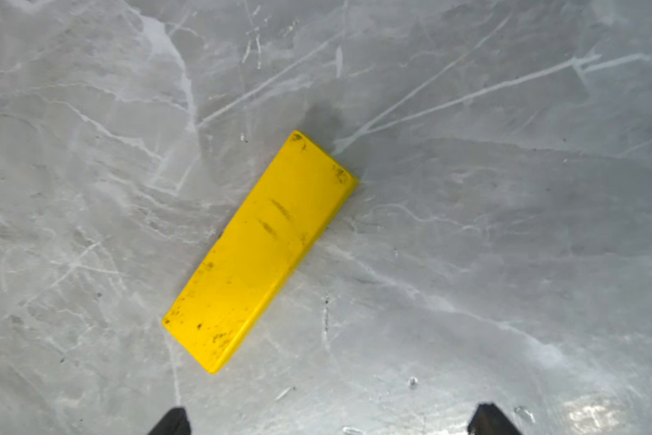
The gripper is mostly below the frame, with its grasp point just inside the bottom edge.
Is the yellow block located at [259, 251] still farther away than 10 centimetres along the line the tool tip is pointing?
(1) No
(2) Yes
1

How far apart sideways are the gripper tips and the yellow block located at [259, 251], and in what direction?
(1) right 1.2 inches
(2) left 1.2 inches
2

